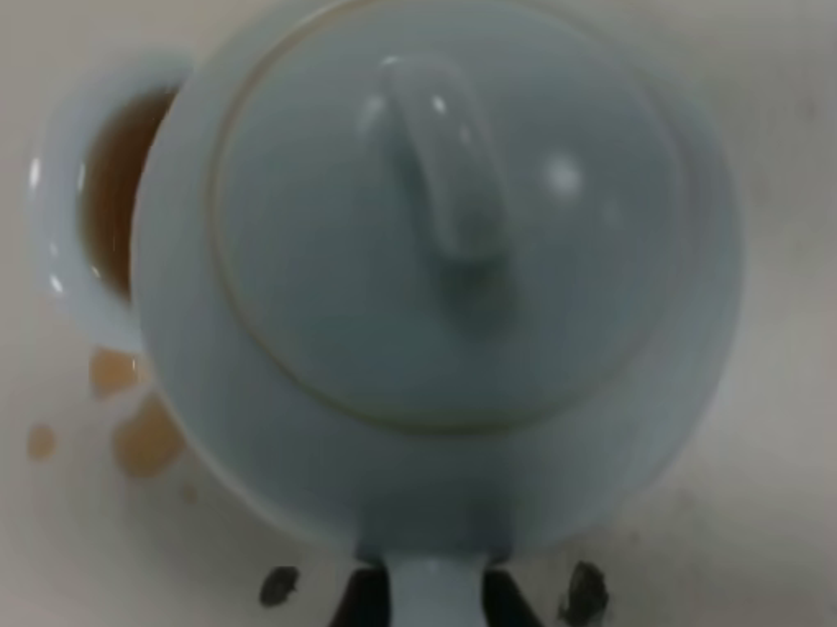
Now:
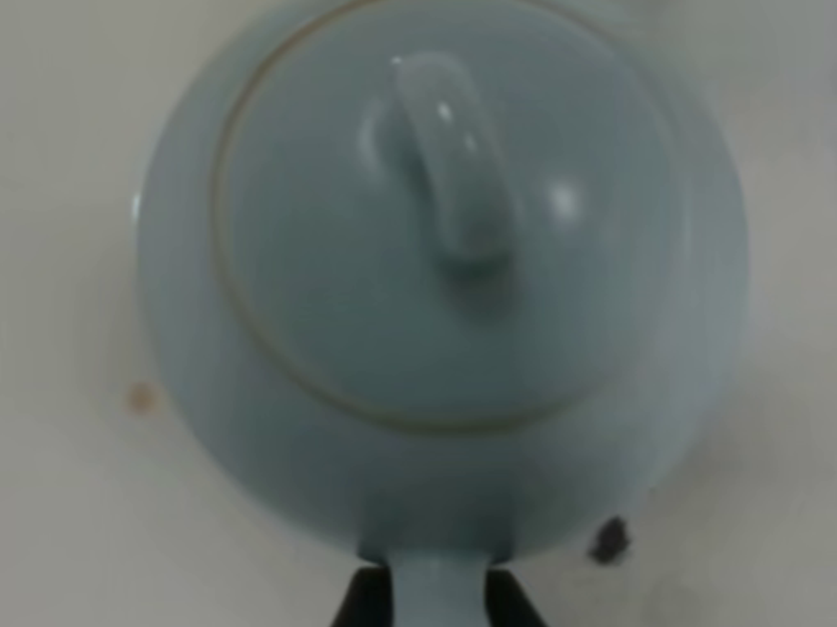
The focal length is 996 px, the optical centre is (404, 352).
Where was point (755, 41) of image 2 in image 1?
out of view
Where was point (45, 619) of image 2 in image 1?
out of view
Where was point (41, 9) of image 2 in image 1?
out of view
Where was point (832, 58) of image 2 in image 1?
out of view
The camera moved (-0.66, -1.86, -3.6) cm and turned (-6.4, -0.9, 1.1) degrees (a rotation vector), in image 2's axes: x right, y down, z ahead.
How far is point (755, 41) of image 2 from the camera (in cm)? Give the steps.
In image 1: out of view, so can't triangulate
Depth: about 19.4 cm
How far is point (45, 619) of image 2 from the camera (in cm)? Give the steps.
In image 1: out of view, so can't triangulate
Depth: about 32.7 cm
